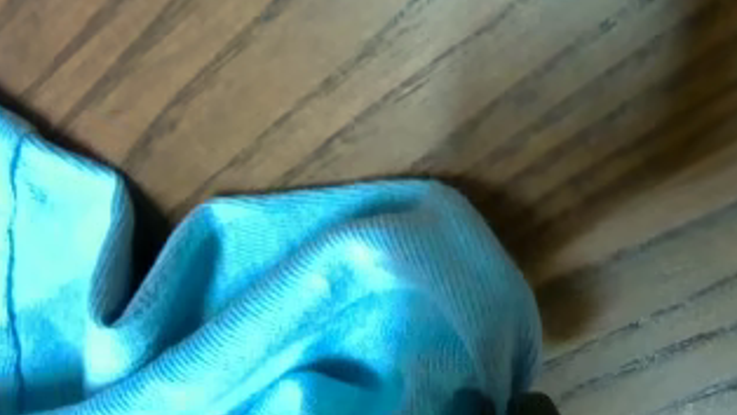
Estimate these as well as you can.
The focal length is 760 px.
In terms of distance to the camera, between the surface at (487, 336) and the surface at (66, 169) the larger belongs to the surface at (66, 169).
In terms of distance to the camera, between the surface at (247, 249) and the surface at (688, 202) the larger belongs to the surface at (247, 249).
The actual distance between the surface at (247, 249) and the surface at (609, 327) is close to 5.7 cm.
